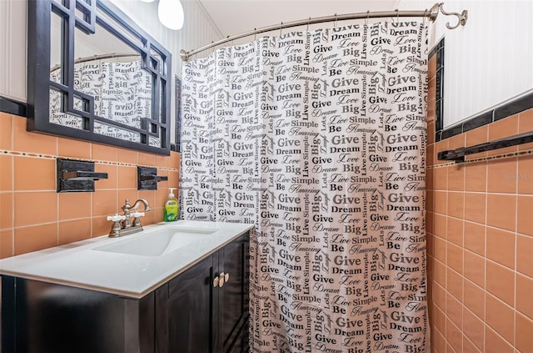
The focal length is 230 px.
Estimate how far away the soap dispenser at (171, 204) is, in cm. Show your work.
Edge pixels: (171, 187), (171, 221)
Actual size ≈ 21.6 cm
Size in pixels = 221 − 187 = 34 px
Distance = focal length × actual size / size in pixels = 230 × 21.6 / 34 = 146.1 cm
